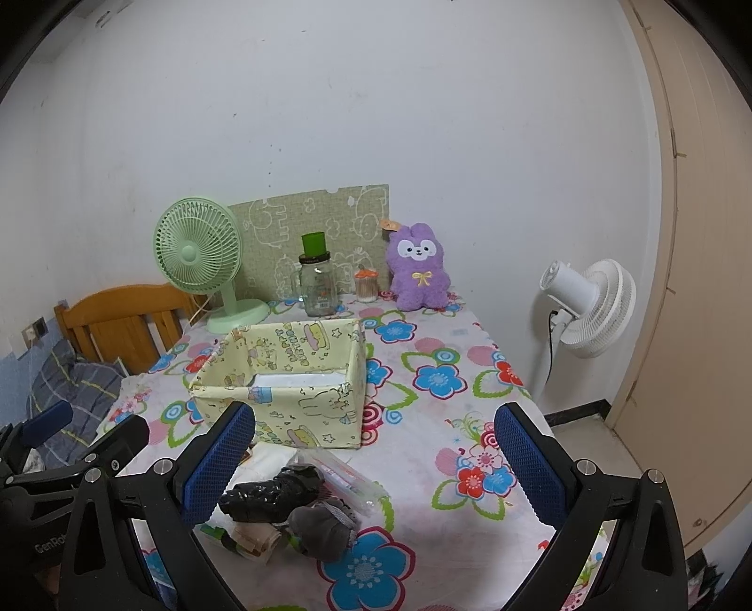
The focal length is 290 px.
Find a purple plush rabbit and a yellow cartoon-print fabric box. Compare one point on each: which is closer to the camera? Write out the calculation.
Purple plush rabbit: pixel (419, 268), depth ≈ 63.7 cm
Yellow cartoon-print fabric box: pixel (287, 400), depth ≈ 27.8 cm
Depths: 27.8 < 63.7
Closer: yellow cartoon-print fabric box
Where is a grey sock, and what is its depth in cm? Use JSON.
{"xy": [325, 524], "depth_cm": 19.6}
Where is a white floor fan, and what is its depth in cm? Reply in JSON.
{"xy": [588, 306], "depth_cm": 60.5}
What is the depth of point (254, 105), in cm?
54.9
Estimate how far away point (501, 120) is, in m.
0.582
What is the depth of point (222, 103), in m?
0.531
